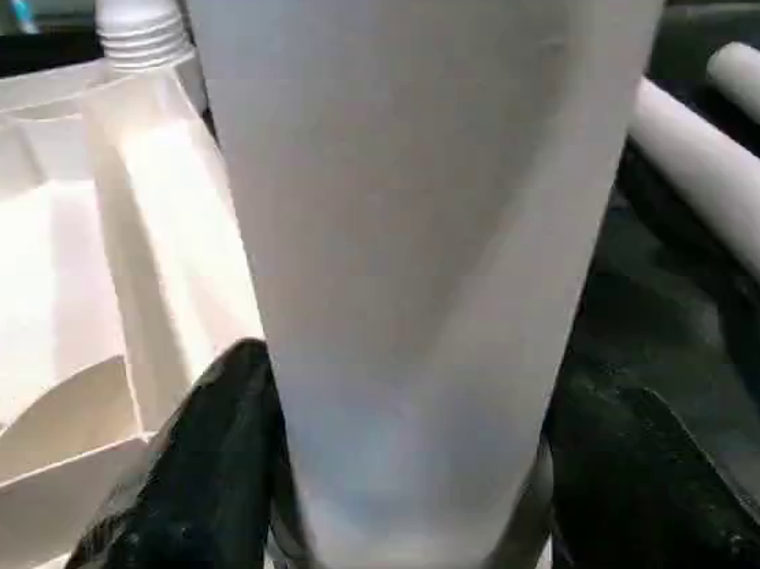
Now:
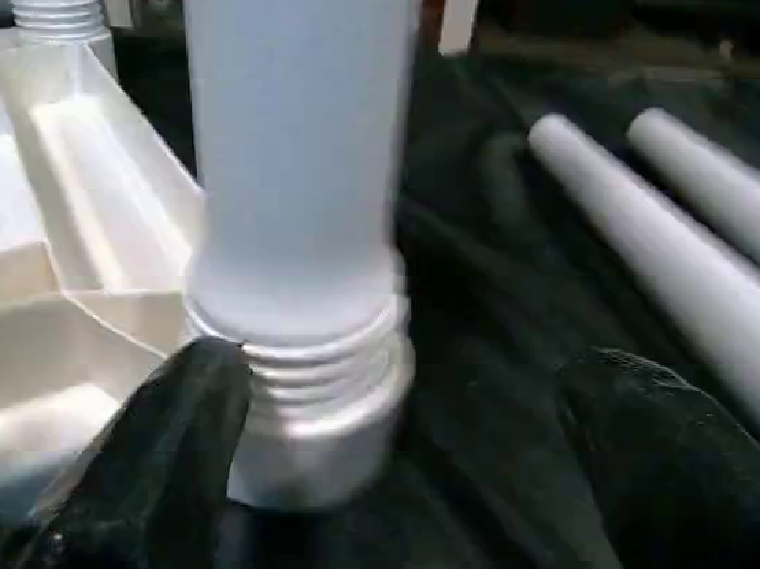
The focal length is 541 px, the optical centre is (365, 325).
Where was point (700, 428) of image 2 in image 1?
on the gripper
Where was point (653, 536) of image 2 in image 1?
on the gripper
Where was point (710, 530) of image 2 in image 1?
on the gripper
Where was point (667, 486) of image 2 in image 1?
on the gripper
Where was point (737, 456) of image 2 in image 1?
on the gripper
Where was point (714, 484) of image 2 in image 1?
on the gripper
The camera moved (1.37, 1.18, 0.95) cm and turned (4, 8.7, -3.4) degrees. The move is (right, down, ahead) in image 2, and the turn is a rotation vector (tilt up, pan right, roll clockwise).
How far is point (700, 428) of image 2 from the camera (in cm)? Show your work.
In image 1: it moves with the camera, so can't triangulate
Depth by eye ≈ 7.5 cm
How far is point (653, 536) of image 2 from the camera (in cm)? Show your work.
In image 1: it moves with the camera, so can't triangulate
Depth by eye ≈ 7.8 cm
